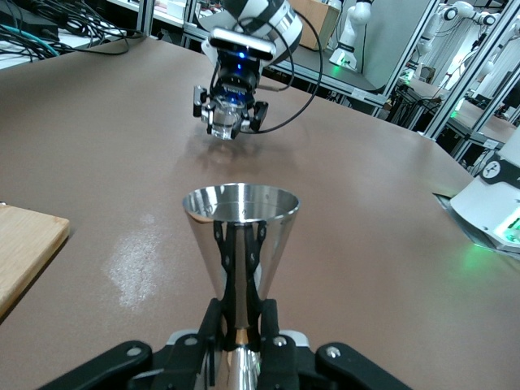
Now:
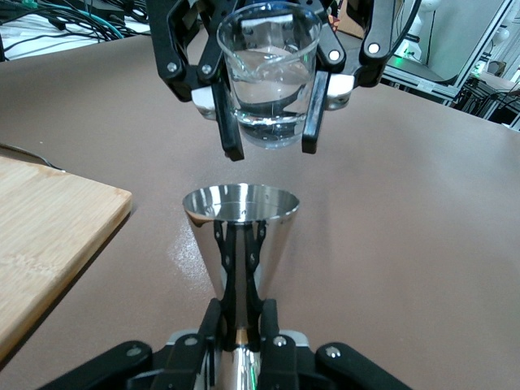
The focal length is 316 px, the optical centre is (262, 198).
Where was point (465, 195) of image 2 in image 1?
[370, 201]
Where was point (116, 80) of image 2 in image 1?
[52, 105]
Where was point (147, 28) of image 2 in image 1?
[84, 42]
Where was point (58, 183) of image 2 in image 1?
[0, 215]
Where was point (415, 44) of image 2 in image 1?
[350, 53]
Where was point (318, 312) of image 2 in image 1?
hidden
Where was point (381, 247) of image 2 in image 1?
[288, 252]
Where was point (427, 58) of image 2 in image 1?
[362, 67]
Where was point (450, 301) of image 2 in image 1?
[338, 291]
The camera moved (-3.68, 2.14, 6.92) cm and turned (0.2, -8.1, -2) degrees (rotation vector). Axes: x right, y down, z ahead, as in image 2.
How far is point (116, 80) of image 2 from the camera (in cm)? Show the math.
In image 1: (52, 105)
Lens distortion: small
Corrected for the turn = (52, 105) rotated by (-0.2, 8.1, 2) degrees = (114, 107)
Disparity in y = 107 - 80 = 27 px
Pixels from centre = 107 - 198 = -91 px
Depth = (focal length * move down - pixels from centre * move ahead) / disparity = (316 * 2.14 - (-91) * 6.92) / 27 = (676.24 - (-629.72)) / 27 = 1305.96 / 27 = 48.4 cm
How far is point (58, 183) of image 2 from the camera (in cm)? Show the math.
In image 1: (0, 215)
Lens distortion: small
Corrected for the turn = (0, 215) rotated by (-0.2, 8.1, 2) degrees = (67, 207)
Disparity in y = 207 - 183 = 24 px
Pixels from centre = 207 - 198 = 9 px
Depth = (focal length * move down - pixels from centre * move ahead) / disparity = (316 * 2.14 - 9 * 6.92) / 24 = (676.24 - 62.28) / 24 = 613.96 / 24 = 25.6 cm
